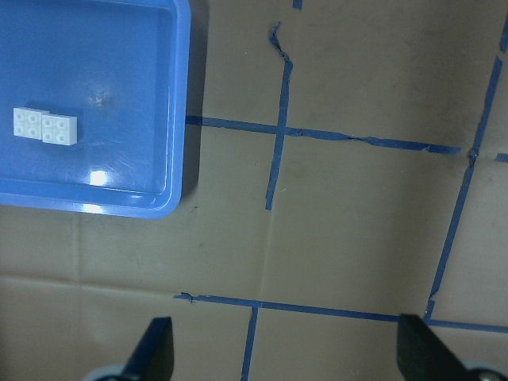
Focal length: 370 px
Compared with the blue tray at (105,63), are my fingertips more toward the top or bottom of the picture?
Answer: Bottom.
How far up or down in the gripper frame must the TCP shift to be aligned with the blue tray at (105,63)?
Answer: Up 0.175 m.
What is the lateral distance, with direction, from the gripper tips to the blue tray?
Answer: Left 0.187 m.
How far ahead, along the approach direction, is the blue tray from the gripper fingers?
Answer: 0.288 m.
